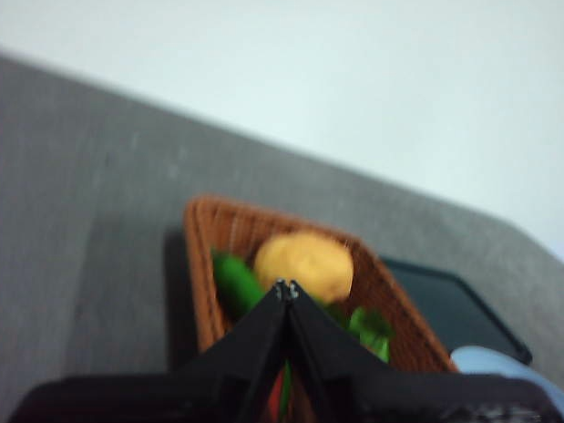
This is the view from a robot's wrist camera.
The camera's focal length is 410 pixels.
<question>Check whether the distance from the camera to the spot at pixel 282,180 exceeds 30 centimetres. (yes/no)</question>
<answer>Yes</answer>
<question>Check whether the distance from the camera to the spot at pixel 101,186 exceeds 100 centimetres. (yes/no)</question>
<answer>No</answer>
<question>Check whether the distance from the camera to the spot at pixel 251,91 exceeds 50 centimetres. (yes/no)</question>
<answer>Yes</answer>
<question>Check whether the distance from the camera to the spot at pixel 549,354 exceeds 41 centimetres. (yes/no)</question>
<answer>Yes</answer>
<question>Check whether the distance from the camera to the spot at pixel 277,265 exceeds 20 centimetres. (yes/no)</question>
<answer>Yes</answer>
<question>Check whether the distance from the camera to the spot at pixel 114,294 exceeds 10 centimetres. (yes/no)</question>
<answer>Yes</answer>
